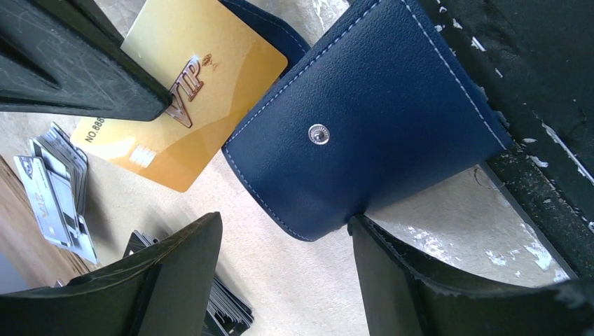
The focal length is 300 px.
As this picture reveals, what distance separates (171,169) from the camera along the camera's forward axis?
139 mm

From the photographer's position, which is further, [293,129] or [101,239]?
[101,239]

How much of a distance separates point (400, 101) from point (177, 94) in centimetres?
8.7

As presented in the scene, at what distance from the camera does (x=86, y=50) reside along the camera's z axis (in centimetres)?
10.0

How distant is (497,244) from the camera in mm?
131

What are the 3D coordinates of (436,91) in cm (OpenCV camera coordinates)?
(4.6, -2.7, 10.2)

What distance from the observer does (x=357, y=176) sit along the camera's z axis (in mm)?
124

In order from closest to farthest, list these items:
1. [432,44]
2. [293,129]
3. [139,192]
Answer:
[432,44] → [293,129] → [139,192]

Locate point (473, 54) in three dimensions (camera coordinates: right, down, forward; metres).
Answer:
(0.062, -0.042, 0.108)

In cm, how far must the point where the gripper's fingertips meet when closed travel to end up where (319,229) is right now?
1.7

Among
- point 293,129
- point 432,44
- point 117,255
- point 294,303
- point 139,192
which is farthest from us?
point 117,255

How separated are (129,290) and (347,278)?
134mm

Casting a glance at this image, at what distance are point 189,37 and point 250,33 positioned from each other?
22mm

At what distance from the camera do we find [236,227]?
0.210 metres

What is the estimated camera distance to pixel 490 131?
102 millimetres

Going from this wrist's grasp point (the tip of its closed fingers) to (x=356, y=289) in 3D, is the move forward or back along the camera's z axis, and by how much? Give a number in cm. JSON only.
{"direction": "forward", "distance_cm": 2.9}

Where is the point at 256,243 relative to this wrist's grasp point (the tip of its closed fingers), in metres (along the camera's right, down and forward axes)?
(-0.023, 0.026, 0.058)

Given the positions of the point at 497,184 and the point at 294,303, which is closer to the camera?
the point at 497,184

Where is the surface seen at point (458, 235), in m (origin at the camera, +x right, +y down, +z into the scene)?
(0.072, 0.030, 0.138)

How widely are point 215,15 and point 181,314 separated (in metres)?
0.103

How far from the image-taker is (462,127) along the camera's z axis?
0.104m

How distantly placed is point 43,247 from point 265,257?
367 mm

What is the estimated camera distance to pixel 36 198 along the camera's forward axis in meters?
0.294

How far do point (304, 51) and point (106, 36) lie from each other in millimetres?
78

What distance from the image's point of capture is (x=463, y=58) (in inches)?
4.35

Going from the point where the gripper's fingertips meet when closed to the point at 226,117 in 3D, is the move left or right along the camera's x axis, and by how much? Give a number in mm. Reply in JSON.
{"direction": "left", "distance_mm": 24}
